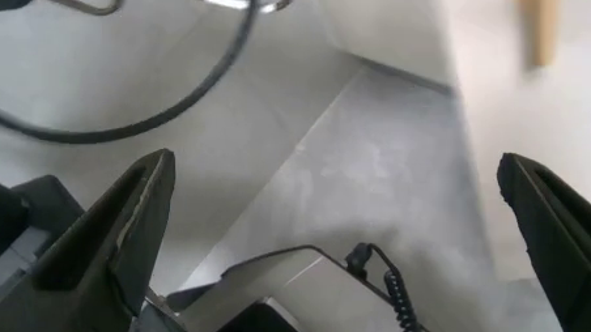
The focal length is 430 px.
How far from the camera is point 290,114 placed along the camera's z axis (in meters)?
0.972

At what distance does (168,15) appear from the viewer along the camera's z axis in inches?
27.99

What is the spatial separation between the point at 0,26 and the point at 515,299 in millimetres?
844

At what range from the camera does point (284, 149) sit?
1.007 meters

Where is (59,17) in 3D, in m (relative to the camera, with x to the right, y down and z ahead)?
(-0.335, -0.211, 0.617)

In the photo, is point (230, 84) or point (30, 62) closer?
point (30, 62)

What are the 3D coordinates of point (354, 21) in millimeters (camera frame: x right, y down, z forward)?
(113, -275, 815)

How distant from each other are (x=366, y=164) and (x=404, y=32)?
294 millimetres

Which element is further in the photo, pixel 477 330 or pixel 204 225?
pixel 204 225

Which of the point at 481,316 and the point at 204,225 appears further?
the point at 204,225

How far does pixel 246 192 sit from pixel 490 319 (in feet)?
1.844

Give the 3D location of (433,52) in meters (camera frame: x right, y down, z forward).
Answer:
(0.237, -0.195, 0.731)

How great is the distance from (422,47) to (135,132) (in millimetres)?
521

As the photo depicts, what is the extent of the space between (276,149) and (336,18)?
316mm

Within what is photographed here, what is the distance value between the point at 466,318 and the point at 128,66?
2.245 ft

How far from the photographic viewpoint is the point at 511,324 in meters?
0.643

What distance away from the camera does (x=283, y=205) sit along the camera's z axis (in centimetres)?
95.8

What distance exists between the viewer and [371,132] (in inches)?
37.48

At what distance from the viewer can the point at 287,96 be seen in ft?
3.089

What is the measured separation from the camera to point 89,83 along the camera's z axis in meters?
0.677

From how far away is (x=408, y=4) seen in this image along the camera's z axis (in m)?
0.665
